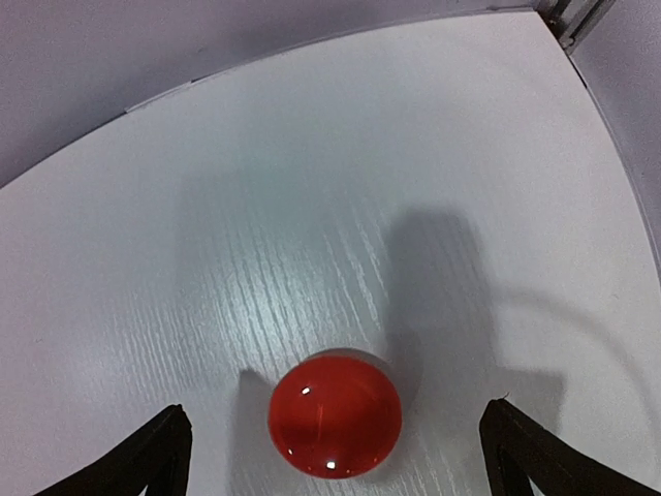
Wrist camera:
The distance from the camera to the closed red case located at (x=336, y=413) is 11 cm.
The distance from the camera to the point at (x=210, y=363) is 14 cm.
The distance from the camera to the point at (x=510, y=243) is 14 cm.
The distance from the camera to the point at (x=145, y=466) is 7 cm.
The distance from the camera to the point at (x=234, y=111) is 15 cm.
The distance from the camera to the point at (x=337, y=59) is 16 cm.
